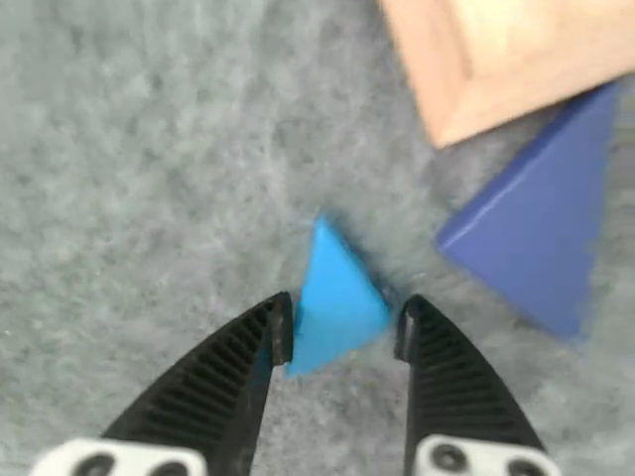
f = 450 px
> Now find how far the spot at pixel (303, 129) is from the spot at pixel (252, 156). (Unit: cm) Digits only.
1.4
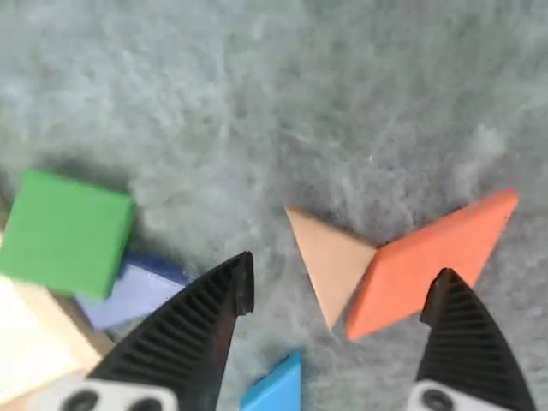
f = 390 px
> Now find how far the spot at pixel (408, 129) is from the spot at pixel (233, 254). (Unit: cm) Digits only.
7.5
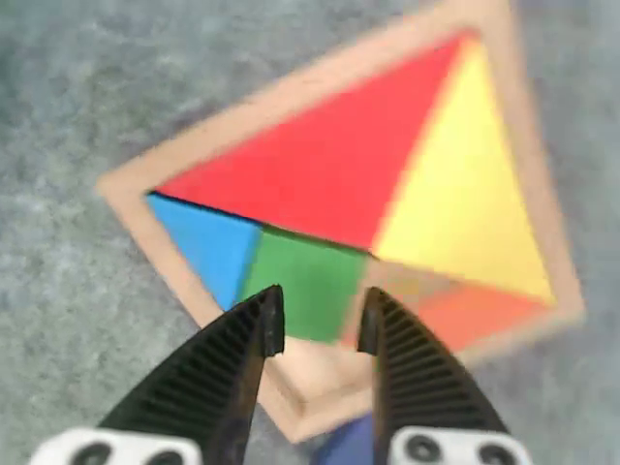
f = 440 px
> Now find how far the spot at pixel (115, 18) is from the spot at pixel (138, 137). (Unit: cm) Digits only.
3.3
